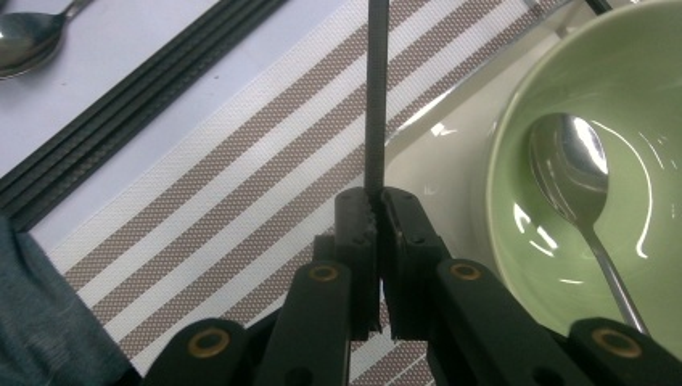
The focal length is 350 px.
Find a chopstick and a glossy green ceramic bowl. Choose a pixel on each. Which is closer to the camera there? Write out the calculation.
Chopstick: pixel (55, 169), depth ≈ 17.7 cm
Glossy green ceramic bowl: pixel (607, 76), depth ≈ 13.7 cm
Depths: 13.7 < 17.7
Answer: glossy green ceramic bowl
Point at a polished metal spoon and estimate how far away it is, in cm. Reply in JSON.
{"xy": [570, 168], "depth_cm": 14.0}
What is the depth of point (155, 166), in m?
0.178
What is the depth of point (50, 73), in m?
0.180
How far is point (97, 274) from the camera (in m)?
0.180
